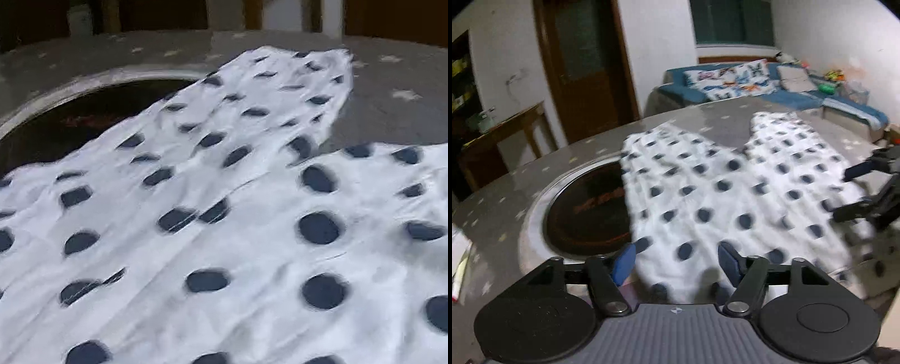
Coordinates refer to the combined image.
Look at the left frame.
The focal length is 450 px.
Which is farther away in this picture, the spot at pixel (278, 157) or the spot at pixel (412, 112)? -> The spot at pixel (412, 112).
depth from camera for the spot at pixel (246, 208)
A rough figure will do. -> Roughly 23 cm.
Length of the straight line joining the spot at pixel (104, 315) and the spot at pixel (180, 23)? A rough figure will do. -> Roughly 269 cm.
